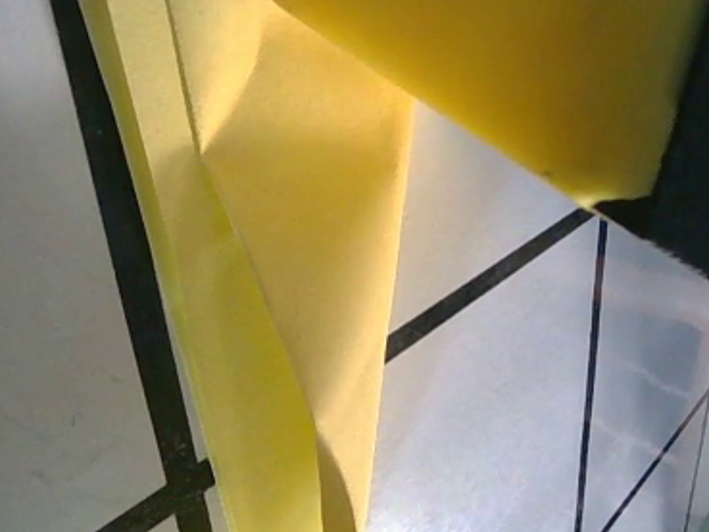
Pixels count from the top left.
Q: Where along the depth axis is the point at x=256, y=300, counting from the camera?
A. 0.009 meters
B. 0.019 meters
C. 0.079 meters
D. 0.038 meters
A: C
Q: i need the depth for the point at x=464, y=425
A. 0.123 meters
B. 0.255 meters
A: A
Q: does the point at x=636, y=471 sit further than 0.47 meters away from the lens
A. No
B. Yes
A: A
Q: Identify the one closer to the camera: the point at x=93, y=515 or the point at x=542, y=458.
A. the point at x=542, y=458
B. the point at x=93, y=515
A: B
